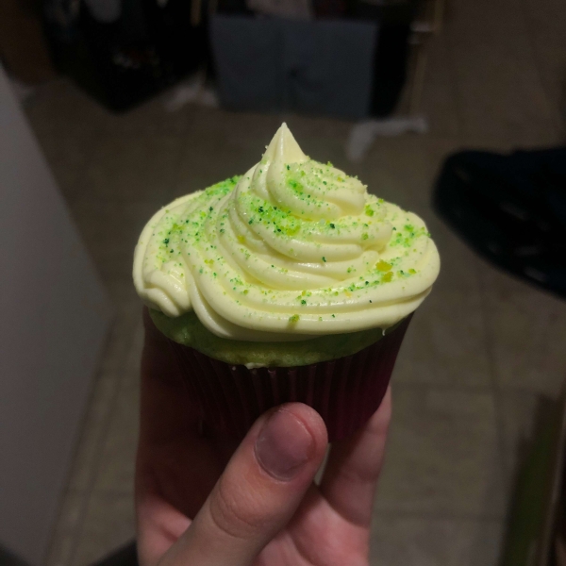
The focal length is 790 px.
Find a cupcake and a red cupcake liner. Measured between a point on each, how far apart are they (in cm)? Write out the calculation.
Cupcake: pixel (286, 291), depth ~ 18.3 cm
Red cupcake liner: pixel (286, 385), depth ~ 19.4 cm
Offset across the image ~ 2.3 cm
Depth offset = 19.4 - 18.3 = 1.1 cm
Total distance = sqrt(offset across the image**2 + depth offset**2) = sqrt(2.3**2 + 1.1**2) = 2.5 cm
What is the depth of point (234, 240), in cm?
18.8
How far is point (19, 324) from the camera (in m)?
0.28
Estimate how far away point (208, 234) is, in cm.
19.3
